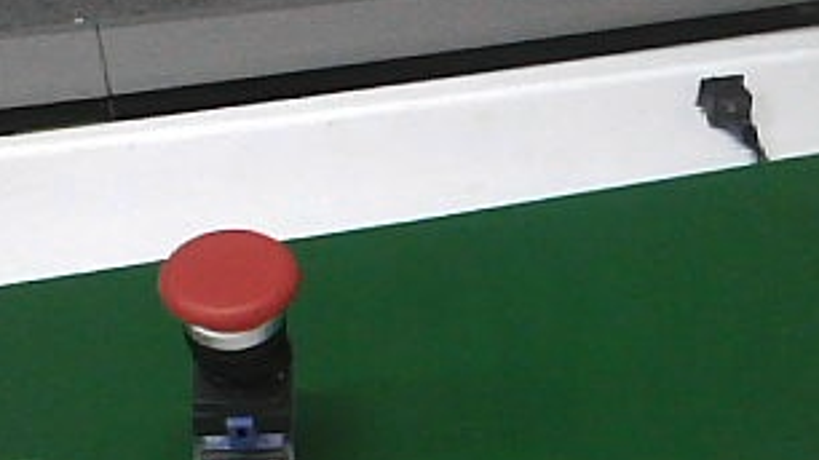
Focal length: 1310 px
[request] Left or right: in which direction does the red button need to move to be horizontally centred, with the camera kept still?
[reply] right
[request] Can you confirm whether the red button is narrower than 70 mm? (Y/N)
[reply] Y
